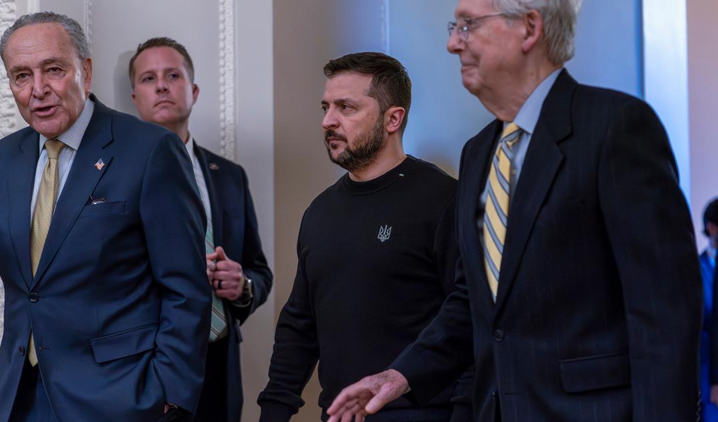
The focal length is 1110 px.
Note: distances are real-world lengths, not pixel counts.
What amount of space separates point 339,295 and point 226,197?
1019 mm

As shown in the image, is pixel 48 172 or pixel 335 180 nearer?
pixel 48 172

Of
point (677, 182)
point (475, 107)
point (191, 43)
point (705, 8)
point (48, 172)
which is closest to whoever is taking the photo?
point (677, 182)

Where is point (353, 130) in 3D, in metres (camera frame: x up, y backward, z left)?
(0.23, -3.16, 0.02)

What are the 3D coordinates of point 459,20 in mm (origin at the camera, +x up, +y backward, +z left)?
(402, -2342, -212)

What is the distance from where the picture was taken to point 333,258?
3.00 meters

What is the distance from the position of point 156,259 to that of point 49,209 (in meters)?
0.30

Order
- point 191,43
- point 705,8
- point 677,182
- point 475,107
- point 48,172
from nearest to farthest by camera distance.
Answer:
point 677,182, point 48,172, point 191,43, point 475,107, point 705,8

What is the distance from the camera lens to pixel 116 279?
268 cm

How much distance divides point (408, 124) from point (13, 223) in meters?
2.64

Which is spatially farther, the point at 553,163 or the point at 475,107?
the point at 475,107

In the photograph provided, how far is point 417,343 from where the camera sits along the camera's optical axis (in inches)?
99.0

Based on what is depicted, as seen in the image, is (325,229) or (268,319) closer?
(325,229)

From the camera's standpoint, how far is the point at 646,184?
205 centimetres

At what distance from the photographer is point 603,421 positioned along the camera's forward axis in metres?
2.03

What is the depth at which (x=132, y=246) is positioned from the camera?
8.92 feet

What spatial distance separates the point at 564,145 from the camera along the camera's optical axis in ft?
7.08

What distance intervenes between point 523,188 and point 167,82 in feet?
6.44

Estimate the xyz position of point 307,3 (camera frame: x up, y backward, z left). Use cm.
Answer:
(84, -450, 21)

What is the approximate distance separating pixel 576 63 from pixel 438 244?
9.91ft

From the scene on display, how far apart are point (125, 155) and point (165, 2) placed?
1.58 m

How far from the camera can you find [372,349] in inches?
114

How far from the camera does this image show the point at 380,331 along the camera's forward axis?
9.49 feet
